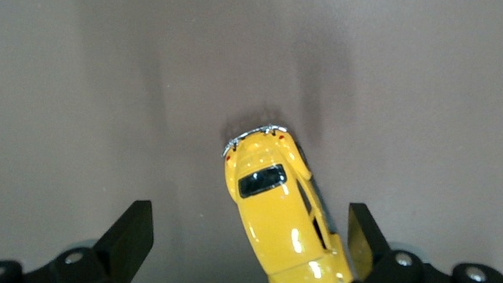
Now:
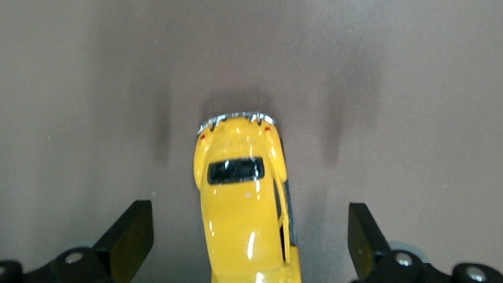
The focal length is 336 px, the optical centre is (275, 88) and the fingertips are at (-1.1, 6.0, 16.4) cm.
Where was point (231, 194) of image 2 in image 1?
[263, 202]
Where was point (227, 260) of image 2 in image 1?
[275, 259]
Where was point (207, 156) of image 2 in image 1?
[235, 173]
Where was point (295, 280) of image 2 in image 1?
[341, 263]
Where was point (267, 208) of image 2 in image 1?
[296, 207]
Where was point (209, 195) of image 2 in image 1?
[245, 206]
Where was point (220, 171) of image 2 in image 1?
[250, 184]
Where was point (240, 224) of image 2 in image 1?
[277, 226]
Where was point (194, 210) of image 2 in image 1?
[239, 222]
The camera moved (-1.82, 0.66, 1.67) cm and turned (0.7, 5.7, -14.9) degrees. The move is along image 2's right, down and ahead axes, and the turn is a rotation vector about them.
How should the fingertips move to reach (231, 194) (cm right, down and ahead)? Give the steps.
Same point in image 1: (263, 202)
Lens distortion: small
Without the rotation = (263, 202) rotated by (-0.7, -5.7, 14.9) degrees = (199, 197)
Shift in x = 199 − 231 = -32 px
Pixels from centre = 199 − 275 = -76 px
Depth = (focal length × move right − pixels from centre × move ahead) ÷ shift = (336 × (-1.82) − (-76) × 1.67) ÷ (-32) = (-611.52 − (-126.92)) ÷ (-32) = -484.6 ÷ (-32) = 15.1 cm
Right of the camera = (x − centre x) × depth ÷ focal length = (231 − 275) × 15.1 ÷ 336 = -2.0 cm
Down from the camera = (y − centre y) × depth ÷ focal length = (194 − 88) × 15.1 ÷ 336 = 4.8 cm
From the fingertips = (right, down, depth) − fingertips = (-2.0, 4.8, 15.1) − (-1.1, 6.0, 16.4) = (-0.9, -1.2, -1.3) cm
Between the fingers? maybe
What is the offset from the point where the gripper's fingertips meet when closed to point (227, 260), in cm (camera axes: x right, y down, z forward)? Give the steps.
Same point in image 1: (275, 259)
Lens distortion: small
Without the rotation = (275, 259) rotated by (-0.7, -5.7, 14.9) degrees = (196, 256)
Shift in x = 196 − 227 = -31 px
Pixels from centre = 196 − 275 = -79 px
Depth = (focal length × move right − pixels from centre × move ahead) ÷ shift = (336 × (-1.82) − (-79) × 1.67) ÷ (-31) = (-611.52 − (-131.93)) ÷ (-31) = -479.59 ÷ (-31) = 15.5 cm
Right of the camera = (x − centre x) × depth ÷ focal length = (227 − 275) × 15.5 ÷ 336 = -2.2 cm
Down from the camera = (y − centre y) × depth ÷ focal length = (260 − 88) × 15.5 ÷ 336 = 7.9 cm
From the fingertips = (right, down, depth) − fingertips = (-2.2, 7.9, 15.5) − (-1.1, 6.0, 16.4) = (-1.1, 1.9, -0.9) cm
Between the fingers? no
